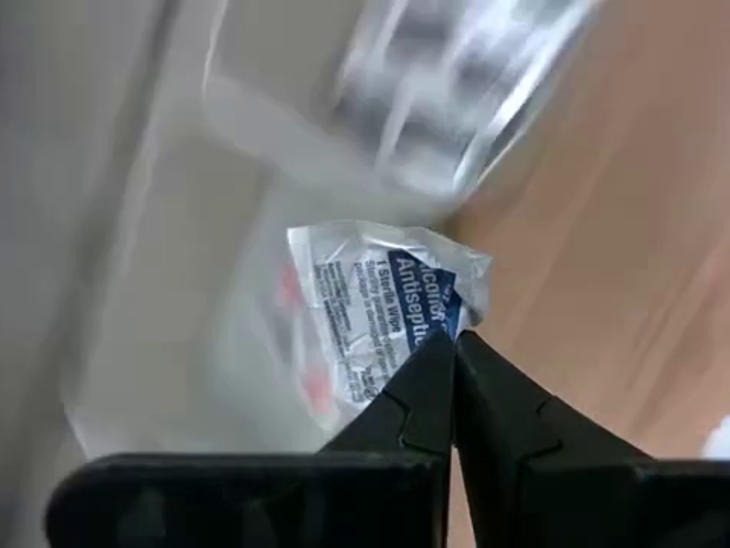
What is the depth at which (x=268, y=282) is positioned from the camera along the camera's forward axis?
298mm

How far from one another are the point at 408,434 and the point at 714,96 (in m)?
0.207

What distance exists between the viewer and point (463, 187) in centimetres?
22.7

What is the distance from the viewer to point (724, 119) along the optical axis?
0.186 m

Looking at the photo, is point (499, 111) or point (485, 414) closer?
point (485, 414)

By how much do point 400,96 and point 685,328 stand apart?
169mm

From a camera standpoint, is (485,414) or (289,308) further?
(289,308)

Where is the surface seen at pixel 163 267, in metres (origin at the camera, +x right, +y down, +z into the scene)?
(-0.118, -0.004, 0.301)

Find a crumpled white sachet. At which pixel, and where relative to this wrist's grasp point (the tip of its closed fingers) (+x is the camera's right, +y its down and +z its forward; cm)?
[382,312], offset (-1.6, -1.1, 0.5)

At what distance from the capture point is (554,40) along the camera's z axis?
0.199m

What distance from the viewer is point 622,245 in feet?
0.675

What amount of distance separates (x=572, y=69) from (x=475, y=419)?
0.194 m

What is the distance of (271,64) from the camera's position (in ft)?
0.962

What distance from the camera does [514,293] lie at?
23.0cm

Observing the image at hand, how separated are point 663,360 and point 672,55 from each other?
12.8 centimetres

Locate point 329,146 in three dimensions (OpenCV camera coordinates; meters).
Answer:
(-0.018, -0.068, 0.268)

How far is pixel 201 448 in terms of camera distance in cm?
29.5

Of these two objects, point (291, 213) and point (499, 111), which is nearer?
point (499, 111)
